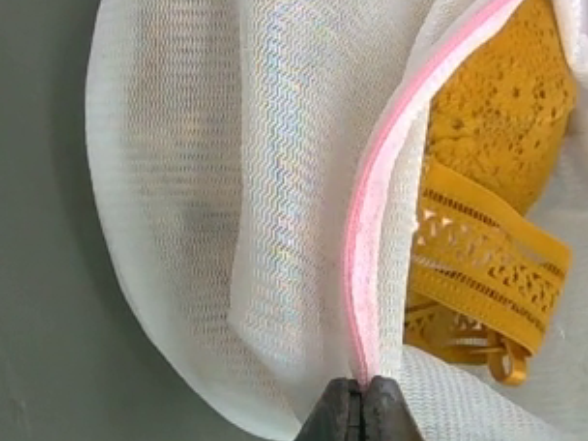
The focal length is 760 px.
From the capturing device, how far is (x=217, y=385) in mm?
173

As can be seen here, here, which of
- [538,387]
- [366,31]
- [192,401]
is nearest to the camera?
[366,31]

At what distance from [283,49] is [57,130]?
0.085 m

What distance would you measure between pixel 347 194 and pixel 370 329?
28 mm

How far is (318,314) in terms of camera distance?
147 millimetres

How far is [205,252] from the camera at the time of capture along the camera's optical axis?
0.558 ft

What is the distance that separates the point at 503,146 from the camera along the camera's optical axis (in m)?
0.198

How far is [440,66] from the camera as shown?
155mm

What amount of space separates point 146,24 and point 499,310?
0.109m

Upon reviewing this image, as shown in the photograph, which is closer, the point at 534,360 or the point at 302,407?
the point at 302,407

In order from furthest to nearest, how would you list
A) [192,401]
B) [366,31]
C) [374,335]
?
[192,401], [366,31], [374,335]

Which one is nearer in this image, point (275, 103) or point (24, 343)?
point (275, 103)

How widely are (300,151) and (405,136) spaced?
21 millimetres

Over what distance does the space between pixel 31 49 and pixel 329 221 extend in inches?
4.31

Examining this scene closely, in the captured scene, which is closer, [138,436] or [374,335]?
[374,335]

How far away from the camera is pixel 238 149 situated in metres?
0.164

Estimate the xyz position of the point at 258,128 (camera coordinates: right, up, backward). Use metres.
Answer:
(-0.007, 0.017, -0.150)

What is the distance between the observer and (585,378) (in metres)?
0.190

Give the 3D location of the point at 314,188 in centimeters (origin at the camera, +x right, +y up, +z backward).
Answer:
(0.4, 0.6, -15.0)

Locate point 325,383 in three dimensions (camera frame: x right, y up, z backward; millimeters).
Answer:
(6, -32, -146)

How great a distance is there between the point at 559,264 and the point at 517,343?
2.6 cm

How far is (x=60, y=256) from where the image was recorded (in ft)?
0.681

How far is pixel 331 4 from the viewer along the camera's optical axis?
0.531 ft
